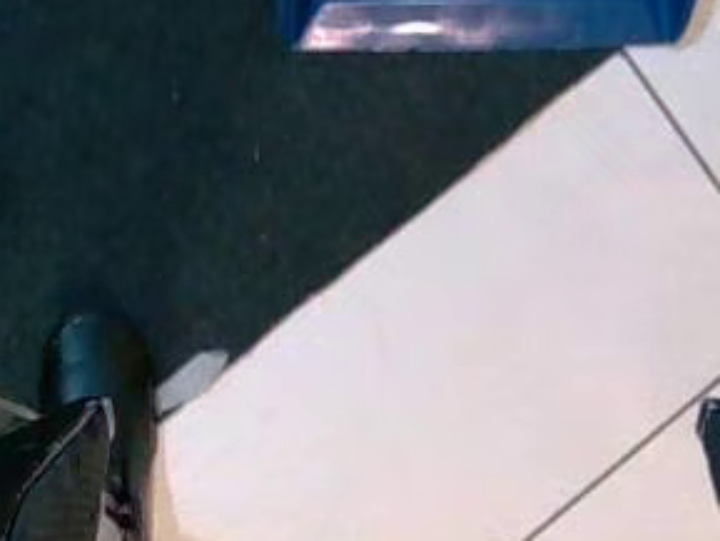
[INFO] distance from the surface at (x=589, y=494) to the surface at (x=666, y=472): 58 millimetres
[INFO] the surface at (x=646, y=115) depth: 684 millimetres
[INFO] the surface at (x=6, y=143) depth: 623 millimetres
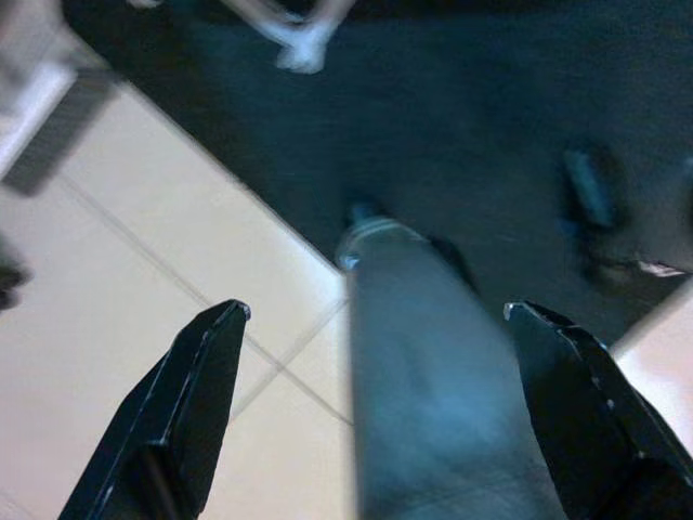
[INFO] distance from the surface at (x=142, y=404) to the surface at (x=154, y=437): 9 millimetres
[INFO] the surface at (x=154, y=437) depth: 66 millimetres
[INFO] the surface at (x=216, y=426) depth: 87 millimetres
